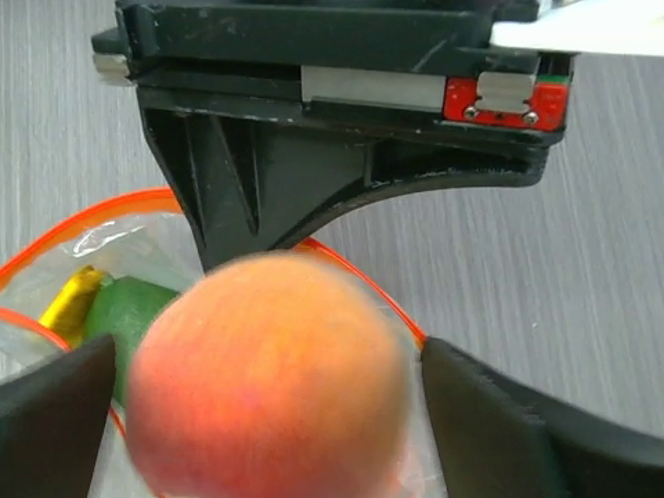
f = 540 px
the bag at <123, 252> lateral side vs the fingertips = Left
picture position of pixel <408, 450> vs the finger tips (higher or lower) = Lower
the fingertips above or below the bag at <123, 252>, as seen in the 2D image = Below
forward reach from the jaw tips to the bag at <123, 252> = 5 cm
